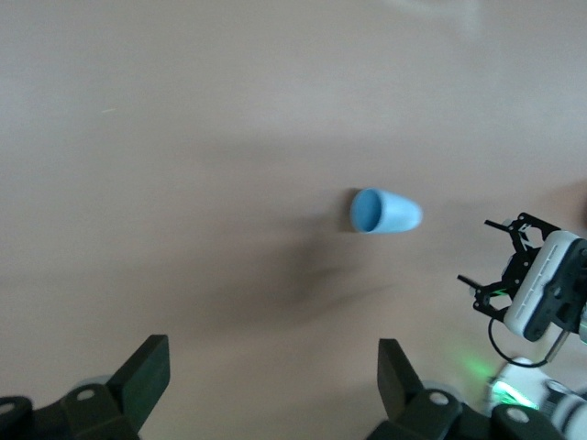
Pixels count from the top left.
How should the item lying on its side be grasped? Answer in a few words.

Gently, across its outer sides

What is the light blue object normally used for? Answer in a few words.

Holding drinks

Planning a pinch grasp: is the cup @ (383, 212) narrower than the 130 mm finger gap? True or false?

True.

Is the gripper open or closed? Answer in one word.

Open

